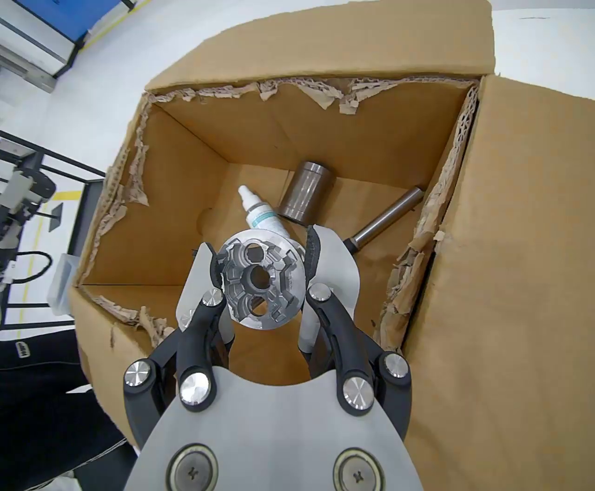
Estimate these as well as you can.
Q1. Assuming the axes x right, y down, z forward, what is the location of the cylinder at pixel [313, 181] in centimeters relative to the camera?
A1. 3.2, -6.7, 26.2

